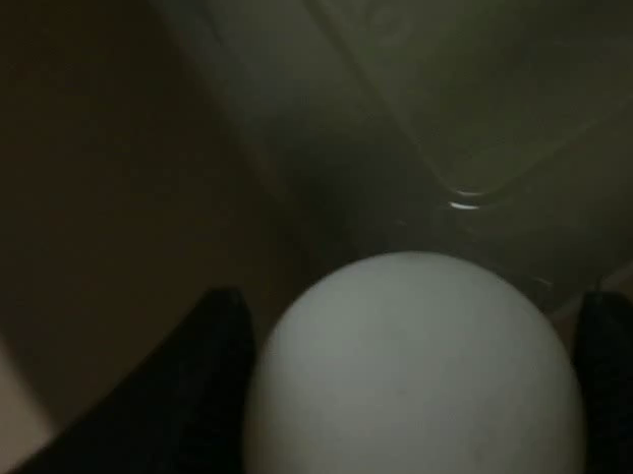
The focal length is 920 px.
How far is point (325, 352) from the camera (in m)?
0.098
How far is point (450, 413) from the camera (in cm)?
9.2
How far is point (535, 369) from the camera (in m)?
0.098
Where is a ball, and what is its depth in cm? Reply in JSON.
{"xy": [415, 391], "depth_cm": 9.3}
